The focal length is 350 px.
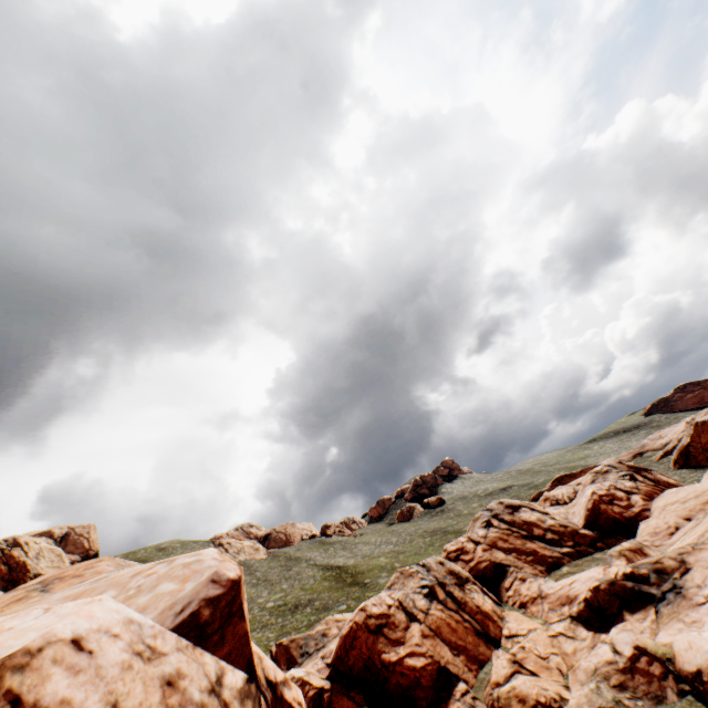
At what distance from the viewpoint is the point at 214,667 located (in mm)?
7785

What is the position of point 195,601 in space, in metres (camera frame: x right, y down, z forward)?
(-4.98, 7.75, 11.10)

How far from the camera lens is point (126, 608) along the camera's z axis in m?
7.64

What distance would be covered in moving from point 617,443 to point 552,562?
57.6 meters

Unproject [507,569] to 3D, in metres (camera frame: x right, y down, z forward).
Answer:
(15.68, 22.01, 36.22)

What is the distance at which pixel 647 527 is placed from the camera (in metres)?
34.2

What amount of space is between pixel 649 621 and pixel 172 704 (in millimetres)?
28842

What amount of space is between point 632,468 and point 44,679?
58566mm

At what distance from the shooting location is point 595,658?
20.7 meters

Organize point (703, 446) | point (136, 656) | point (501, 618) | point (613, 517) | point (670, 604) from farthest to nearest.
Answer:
1. point (703, 446)
2. point (613, 517)
3. point (501, 618)
4. point (670, 604)
5. point (136, 656)

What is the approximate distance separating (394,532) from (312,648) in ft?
154

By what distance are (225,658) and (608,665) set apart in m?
21.5

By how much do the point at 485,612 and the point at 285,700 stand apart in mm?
22680

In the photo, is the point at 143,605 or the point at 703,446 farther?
the point at 703,446

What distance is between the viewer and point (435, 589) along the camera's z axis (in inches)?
1164

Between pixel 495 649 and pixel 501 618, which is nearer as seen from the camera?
pixel 495 649

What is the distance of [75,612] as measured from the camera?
22.4ft

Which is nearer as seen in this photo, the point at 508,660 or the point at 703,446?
the point at 508,660

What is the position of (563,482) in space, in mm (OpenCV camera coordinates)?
(37567, 23095, 63438)

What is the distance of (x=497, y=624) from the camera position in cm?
2838

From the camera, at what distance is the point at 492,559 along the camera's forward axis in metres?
37.3

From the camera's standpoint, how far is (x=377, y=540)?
244ft

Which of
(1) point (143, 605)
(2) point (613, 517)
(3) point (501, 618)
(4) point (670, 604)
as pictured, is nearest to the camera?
(1) point (143, 605)
